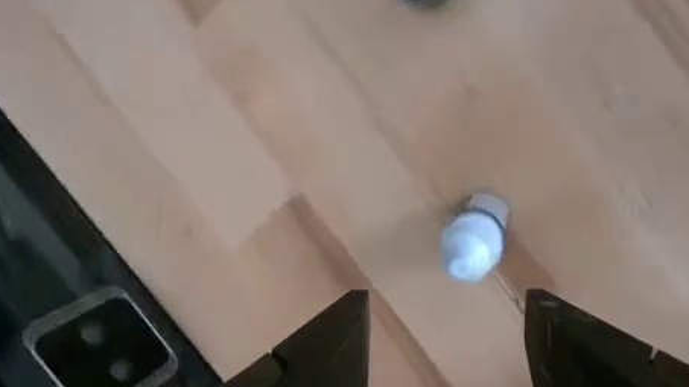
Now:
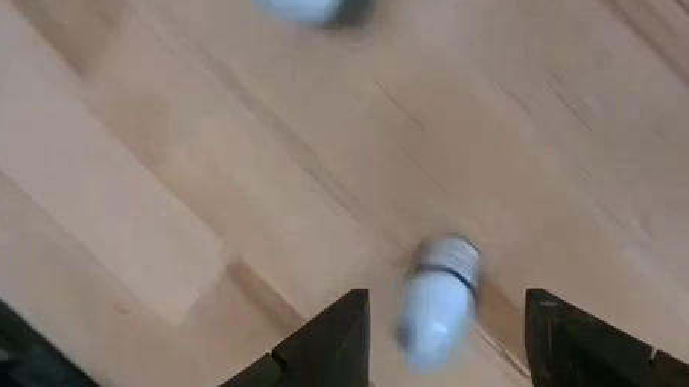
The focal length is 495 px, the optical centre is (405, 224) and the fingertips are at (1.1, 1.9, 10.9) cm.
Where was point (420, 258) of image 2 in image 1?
[459, 209]
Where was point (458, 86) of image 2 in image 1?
[513, 69]
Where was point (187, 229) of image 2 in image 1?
[260, 163]
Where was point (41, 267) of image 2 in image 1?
[124, 185]
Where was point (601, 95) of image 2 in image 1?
[627, 88]
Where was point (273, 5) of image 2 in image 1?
out of view
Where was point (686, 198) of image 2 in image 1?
[684, 181]
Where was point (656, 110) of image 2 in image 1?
[670, 105]
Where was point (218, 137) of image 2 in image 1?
[302, 88]
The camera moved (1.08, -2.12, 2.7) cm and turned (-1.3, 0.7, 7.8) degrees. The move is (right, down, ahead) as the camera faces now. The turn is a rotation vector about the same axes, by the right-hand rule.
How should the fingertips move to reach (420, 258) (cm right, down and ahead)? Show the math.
Match in image 1: (459, 209)
Lens distortion: small
With the camera's turn undone = (459, 209) rotated by (1.3, -0.7, -7.8) degrees = (450, 191)
Disparity in y = 191 − 258 = -67 px
Pixels from centre = 191 − 224 = -33 px
Depth = (focal length × move down − pixels from centre × move ahead) ÷ disparity = (495 × (-2.12) − (-33) × 2.7) ÷ (-67) = (-1049.4 − (-89.1)) ÷ (-67) = -960.3 ÷ (-67) = 14.3 cm
Right of the camera = (x − centre x) × depth ÷ focal length = (420 − 405) × 14.3 ÷ 495 = 0.4 cm
Down from the camera = (y − centre y) × depth ÷ focal length = (258 − 224) × 14.3 ÷ 495 = 1.0 cm
Offset = (right, down, depth) − fingertips = (0.4, 1.0, 14.3) − (1.1, 1.9, 10.9) = (-0.7, -0.9, 3.4) cm
Between the fingers? no
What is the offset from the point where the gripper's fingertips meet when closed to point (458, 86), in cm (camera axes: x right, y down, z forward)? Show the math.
Match in image 1: (513, 69)
Lens distortion: small
With the camera's turn undone = (513, 69) rotated by (1.3, -0.7, -7.8) degrees = (485, 44)
Disparity in y = 44 − 86 = -42 px
Pixels from centre = 44 − 224 = -180 px
Depth = (focal length × move down − pixels from centre × move ahead) ÷ disparity = (495 × (-2.12) − (-180) × 2.7) ÷ (-42) = (-1049.4 − (-486)) ÷ (-42) = -563.4 ÷ (-42) = 13.4 cm
Right of the camera = (x − centre x) × depth ÷ focal length = (458 − 405) × 13.4 ÷ 495 = 1.4 cm
Down from the camera = (y − centre y) × depth ÷ focal length = (86 − 224) × 13.4 ÷ 495 = -3.7 cm
Offset = (right, down, depth) − fingertips = (1.4, -3.7, 13.4) − (1.1, 1.9, 10.9) = (0.3, -5.6, 2.5) cm
Between the fingers? no
